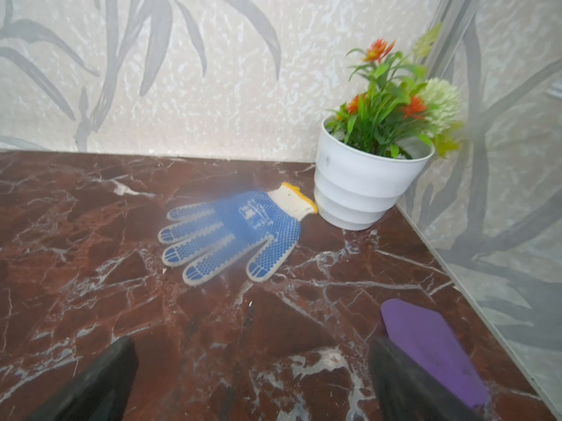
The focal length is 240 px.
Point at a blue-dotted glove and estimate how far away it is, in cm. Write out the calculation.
Position in the image: (221, 228)
Endpoints: (162, 258), (300, 226)
Size in the image = √((300 − 162)² + (258 − 226)²) = 142 px
True size ≈ 17.8 cm
Depth = focal length × true size ÷ size in the image = 240 × 17.8 ÷ 142 = 30.1 cm
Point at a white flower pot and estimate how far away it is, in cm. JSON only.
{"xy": [362, 181], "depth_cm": 27.1}
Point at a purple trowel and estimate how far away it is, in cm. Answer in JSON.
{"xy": [418, 329], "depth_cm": 22.1}
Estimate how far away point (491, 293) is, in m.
0.297
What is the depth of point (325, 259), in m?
0.294
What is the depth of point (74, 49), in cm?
37.8
